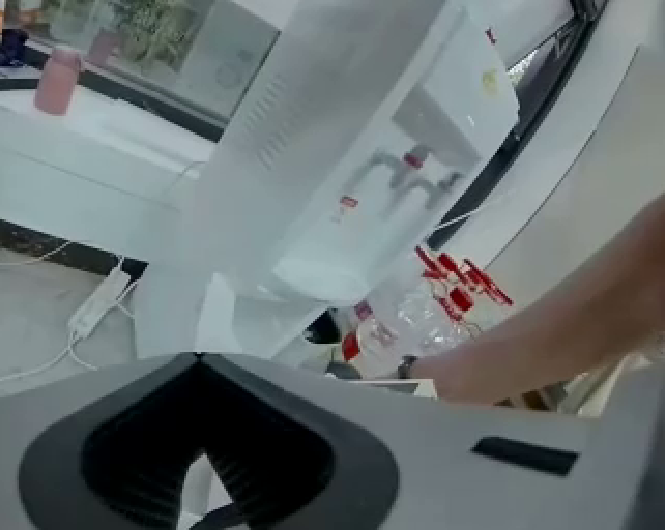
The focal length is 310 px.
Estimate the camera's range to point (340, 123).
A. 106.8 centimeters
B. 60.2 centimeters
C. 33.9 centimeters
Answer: C.
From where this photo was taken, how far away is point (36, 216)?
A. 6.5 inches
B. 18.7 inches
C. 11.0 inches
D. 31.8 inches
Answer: B.
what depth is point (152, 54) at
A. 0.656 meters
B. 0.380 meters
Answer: A.
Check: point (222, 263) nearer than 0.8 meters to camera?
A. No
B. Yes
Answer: B.
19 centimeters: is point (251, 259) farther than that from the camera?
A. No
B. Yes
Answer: B.
